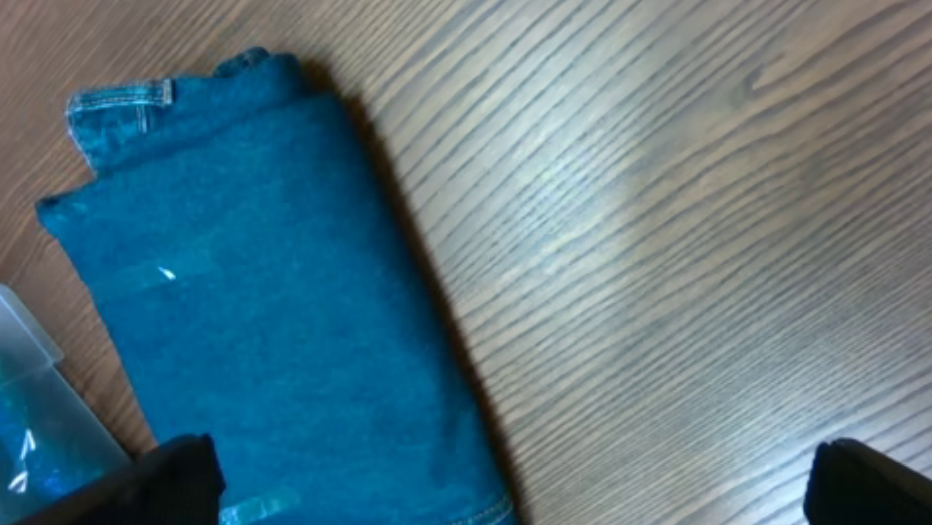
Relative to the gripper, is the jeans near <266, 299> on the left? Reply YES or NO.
YES
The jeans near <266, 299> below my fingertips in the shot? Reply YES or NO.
NO
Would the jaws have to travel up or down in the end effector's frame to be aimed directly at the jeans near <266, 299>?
down
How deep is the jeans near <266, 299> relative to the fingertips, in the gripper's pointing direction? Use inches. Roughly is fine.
8 inches
